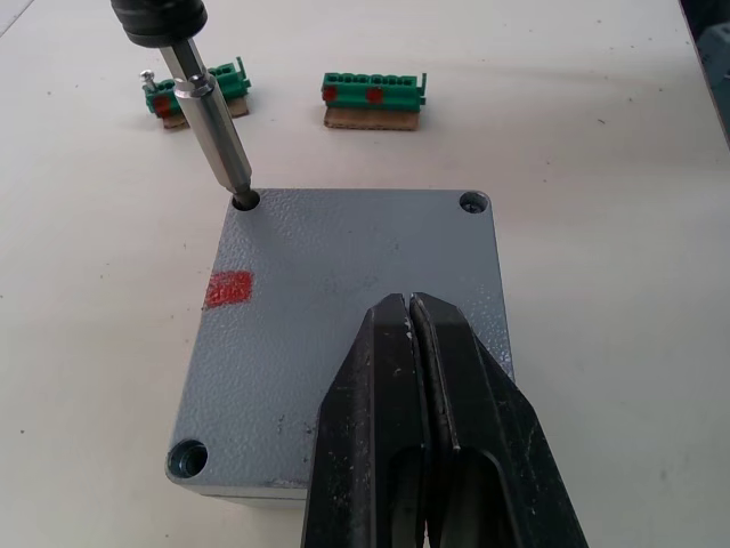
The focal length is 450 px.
> camera-to-point at (66, 523) minus camera-to-point at (278, 255)? Roughly is fine. Use a full sentence.
The depth gap between the point at (278, 255) and the farther point at (66, 523) is 2 centimetres.
> Camera-to-point at (439, 172) range? Roughly is fine. Use a full sentence.
The distance between the lens and the point at (439, 172) is 20 centimetres.
> From where this photo was taken, how far away is the point at (129, 98)? Roughly is fine. Use a full sentence.
The camera's distance to the point at (129, 98) comes out to 23 centimetres.
> Please report the distance between the lens and the point at (321, 300). Roughly is fine. Use a full sentence.
The range from the camera to the point at (321, 300) is 11 centimetres.
> Kindly provide the distance between the point at (269, 433) and the point at (439, 172). Roughly is fine. Use a full sentence.
The estimated distance from the point at (439, 172) to the point at (269, 433) is 15 centimetres.
> Say the depth of the point at (269, 433). Roughly is fine. Use a full sentence.
The image puts the point at (269, 433) at a depth of 9 centimetres.
> In this picture, how far from the camera is the point at (205, 429)? Roughly is fine. Tell me briefly.
The depth of the point at (205, 429) is 9 centimetres.
